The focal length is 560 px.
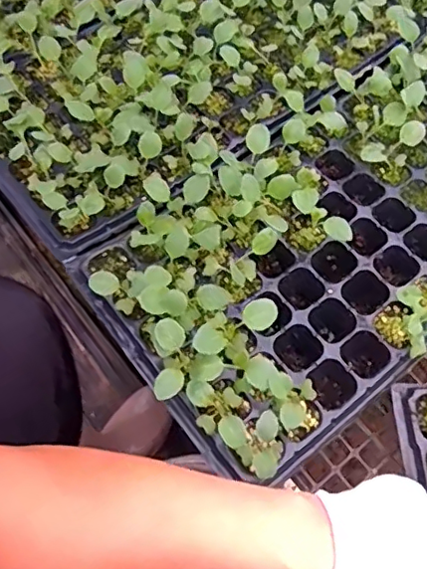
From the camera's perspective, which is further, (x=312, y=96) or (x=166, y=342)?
(x=312, y=96)

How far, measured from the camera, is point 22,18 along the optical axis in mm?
650

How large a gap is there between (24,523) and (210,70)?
1.645ft

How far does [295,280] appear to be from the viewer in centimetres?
54.8

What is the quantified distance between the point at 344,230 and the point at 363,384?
0.141 meters

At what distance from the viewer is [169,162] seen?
23.37 inches

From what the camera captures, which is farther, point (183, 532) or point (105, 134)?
point (105, 134)

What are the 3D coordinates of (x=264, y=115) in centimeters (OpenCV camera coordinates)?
(5.7, -18.7, 60.4)

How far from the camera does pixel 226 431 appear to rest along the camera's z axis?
1.439ft

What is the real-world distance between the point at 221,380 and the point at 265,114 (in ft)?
0.977

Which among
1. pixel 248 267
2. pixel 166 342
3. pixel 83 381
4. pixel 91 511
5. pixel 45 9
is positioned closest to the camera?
pixel 91 511

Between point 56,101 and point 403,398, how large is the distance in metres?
0.480

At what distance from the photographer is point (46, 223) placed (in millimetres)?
557

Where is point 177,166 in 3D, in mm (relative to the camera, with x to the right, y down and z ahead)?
(-37, -127, 593)

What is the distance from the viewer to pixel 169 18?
0.648m

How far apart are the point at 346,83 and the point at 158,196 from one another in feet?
0.868

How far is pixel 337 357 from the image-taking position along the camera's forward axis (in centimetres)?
49.8

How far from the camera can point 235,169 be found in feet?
1.769

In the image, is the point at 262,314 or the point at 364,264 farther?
the point at 364,264

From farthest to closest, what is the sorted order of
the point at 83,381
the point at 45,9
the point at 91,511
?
1. the point at 83,381
2. the point at 45,9
3. the point at 91,511

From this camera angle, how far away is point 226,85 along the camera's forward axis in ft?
2.066

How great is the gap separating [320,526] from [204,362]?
0.159m

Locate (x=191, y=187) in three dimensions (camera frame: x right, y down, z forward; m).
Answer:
(-0.020, -0.094, 0.536)
